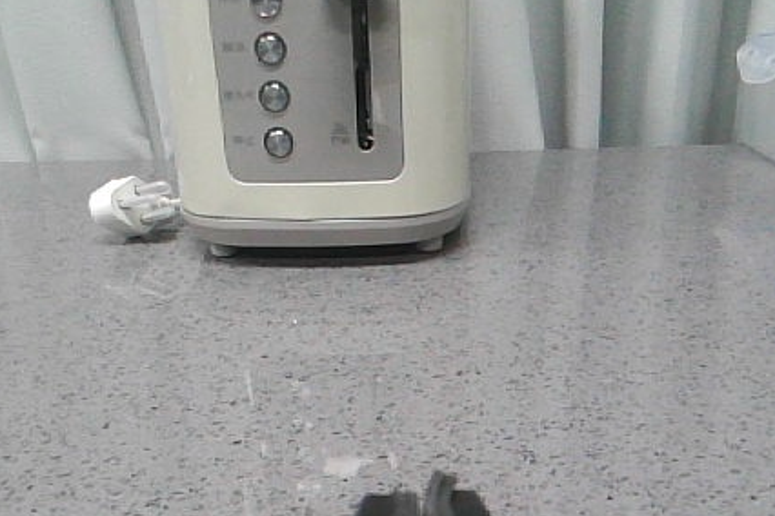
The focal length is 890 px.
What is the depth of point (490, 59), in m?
0.650
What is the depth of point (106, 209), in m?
0.471
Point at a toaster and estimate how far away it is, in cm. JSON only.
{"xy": [317, 62], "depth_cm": 40.0}
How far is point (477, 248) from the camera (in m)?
0.468
